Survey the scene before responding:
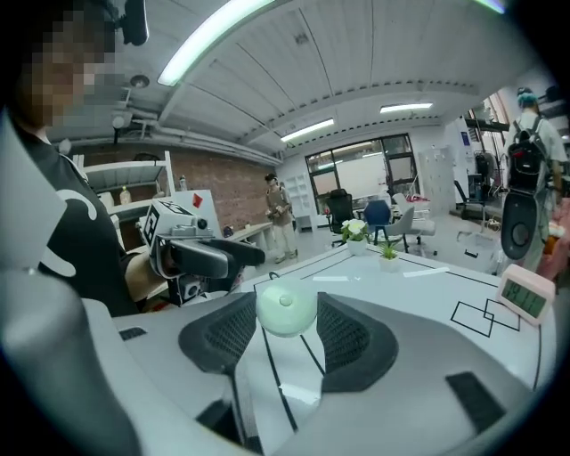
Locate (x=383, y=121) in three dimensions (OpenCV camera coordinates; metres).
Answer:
(2.876, -3.119, 2.803)

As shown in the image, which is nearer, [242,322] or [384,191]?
[242,322]

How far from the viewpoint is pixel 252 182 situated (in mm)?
3548

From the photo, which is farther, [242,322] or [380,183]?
[380,183]

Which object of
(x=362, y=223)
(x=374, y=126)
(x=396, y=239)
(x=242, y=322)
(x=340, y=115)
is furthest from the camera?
(x=374, y=126)

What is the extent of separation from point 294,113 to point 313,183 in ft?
7.83

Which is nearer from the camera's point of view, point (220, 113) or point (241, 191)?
point (220, 113)

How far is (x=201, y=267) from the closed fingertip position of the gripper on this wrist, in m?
0.08

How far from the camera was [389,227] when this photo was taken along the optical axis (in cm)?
120.3

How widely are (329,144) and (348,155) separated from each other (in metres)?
0.72

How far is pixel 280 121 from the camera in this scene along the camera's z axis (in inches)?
95.04

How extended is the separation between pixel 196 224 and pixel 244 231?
2.53 metres

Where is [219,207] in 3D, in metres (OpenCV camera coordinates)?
(-1.320, -0.419, 2.536)

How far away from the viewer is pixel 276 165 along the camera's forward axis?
4.50 m

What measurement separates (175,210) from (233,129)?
3.23 m

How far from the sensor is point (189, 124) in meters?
1.76

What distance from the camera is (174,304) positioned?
16.0 centimetres

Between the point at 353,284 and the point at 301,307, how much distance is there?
337 millimetres

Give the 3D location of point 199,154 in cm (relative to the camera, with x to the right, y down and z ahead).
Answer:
(-168.5, -143.7, 218.3)

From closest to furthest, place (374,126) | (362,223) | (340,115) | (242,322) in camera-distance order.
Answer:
(242,322), (362,223), (340,115), (374,126)

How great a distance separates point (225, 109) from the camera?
5.756 ft

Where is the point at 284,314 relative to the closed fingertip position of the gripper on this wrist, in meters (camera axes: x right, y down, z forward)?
(0.006, 0.020, -0.004)

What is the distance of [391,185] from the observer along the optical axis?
3.33 m

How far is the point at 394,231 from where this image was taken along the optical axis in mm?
1190

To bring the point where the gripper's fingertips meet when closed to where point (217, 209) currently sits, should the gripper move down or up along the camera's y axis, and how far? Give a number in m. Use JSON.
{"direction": "up", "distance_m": 0.413}

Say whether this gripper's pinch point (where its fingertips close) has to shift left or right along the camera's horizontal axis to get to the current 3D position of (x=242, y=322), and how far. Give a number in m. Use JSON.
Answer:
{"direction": "left", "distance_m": 0.025}

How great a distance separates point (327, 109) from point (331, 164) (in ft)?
6.71
